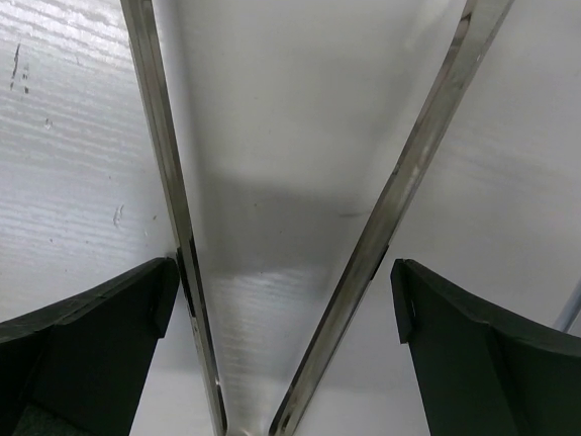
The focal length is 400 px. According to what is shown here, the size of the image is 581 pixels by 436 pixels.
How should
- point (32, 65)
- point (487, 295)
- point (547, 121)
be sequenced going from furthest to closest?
1. point (487, 295)
2. point (547, 121)
3. point (32, 65)

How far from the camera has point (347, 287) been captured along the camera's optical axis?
16.3cm

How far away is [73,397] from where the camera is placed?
8.9 cm

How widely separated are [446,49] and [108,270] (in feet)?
0.477

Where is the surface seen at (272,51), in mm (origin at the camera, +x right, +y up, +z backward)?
(-6, 54, -128)

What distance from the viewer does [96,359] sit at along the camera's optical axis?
0.326 feet

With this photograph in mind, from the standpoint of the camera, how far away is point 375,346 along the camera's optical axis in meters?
0.176

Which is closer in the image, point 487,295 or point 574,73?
point 574,73

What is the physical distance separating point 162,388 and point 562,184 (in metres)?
0.188

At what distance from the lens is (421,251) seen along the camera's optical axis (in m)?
0.161

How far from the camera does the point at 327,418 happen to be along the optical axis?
18.9 centimetres

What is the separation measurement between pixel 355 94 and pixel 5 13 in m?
0.110

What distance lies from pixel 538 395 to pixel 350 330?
11.2 cm

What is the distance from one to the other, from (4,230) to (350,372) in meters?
0.150

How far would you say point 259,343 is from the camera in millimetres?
169

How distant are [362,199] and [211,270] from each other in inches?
2.52

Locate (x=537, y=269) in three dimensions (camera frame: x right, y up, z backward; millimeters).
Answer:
(108, -23, -170)

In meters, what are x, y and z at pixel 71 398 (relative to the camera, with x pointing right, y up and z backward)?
(-0.049, -0.040, -0.089)

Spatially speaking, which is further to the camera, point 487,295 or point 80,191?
point 487,295

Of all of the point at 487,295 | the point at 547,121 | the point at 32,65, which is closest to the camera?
the point at 32,65

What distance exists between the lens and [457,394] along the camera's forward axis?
9.5 cm

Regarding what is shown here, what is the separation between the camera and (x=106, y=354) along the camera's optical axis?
10.4 cm

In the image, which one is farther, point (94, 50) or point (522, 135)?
point (522, 135)
